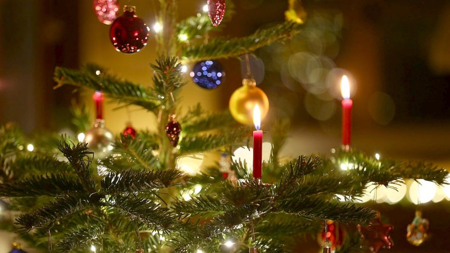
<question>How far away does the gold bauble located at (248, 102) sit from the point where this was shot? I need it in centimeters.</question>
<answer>110.5</answer>
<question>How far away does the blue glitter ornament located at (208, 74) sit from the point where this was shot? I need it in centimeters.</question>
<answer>114.8</answer>
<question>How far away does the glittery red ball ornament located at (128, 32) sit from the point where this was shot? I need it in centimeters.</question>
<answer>96.2</answer>
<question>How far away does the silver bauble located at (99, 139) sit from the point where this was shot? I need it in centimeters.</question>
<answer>117.6</answer>
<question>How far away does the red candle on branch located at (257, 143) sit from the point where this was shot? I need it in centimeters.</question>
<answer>88.8</answer>
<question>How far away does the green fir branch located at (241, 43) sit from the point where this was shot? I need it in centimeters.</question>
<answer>104.2</answer>
